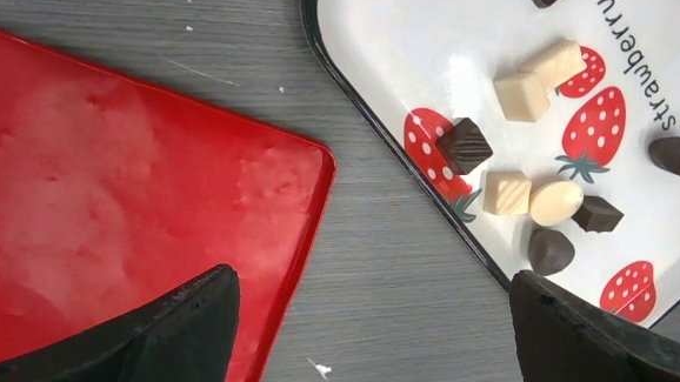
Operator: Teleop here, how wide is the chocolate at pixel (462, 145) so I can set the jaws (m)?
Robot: 0.026
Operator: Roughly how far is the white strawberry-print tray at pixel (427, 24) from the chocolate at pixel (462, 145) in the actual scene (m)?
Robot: 0.072
